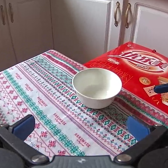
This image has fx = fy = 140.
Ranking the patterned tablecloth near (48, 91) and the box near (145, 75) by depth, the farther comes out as the box.
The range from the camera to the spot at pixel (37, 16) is 99.4 cm.
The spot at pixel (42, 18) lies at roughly 103.4 cm from the camera.
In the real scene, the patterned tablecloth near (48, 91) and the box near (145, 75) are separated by 31.1 cm, point to point.
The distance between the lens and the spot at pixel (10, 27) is 87.0 cm.
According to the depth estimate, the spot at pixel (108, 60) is 51.5 cm from the camera.
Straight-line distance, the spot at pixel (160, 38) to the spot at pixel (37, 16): 88.0 cm.
